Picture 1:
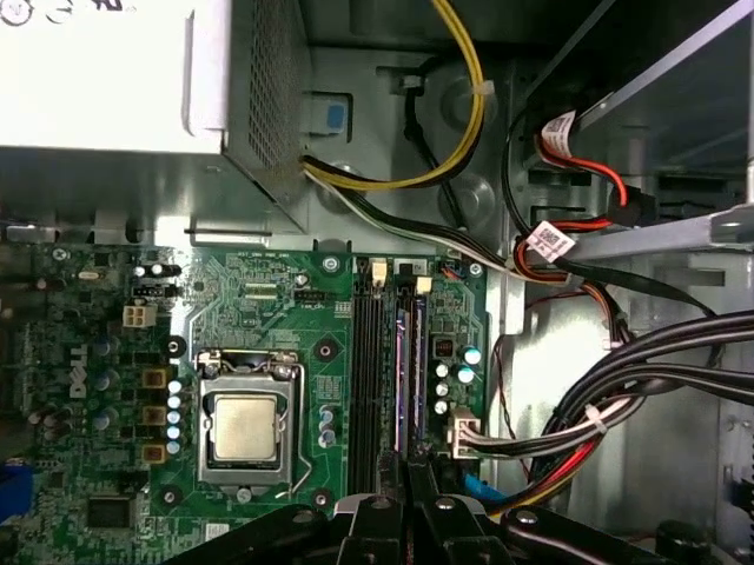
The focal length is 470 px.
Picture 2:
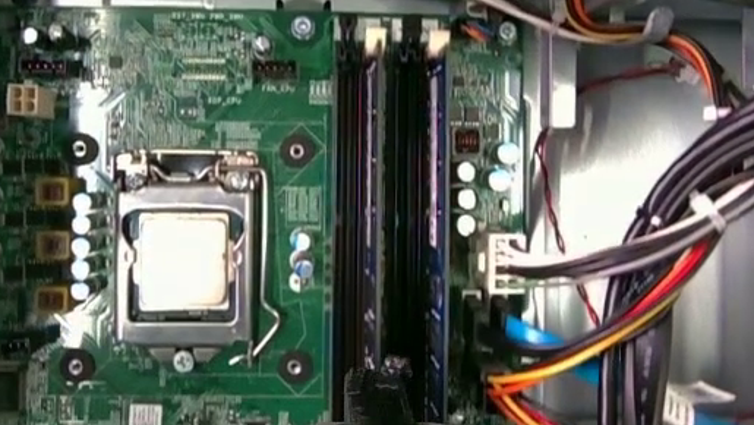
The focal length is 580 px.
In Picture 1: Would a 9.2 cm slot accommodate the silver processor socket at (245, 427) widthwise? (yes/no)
yes

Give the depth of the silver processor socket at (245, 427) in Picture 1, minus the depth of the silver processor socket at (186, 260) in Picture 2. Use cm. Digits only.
3.0

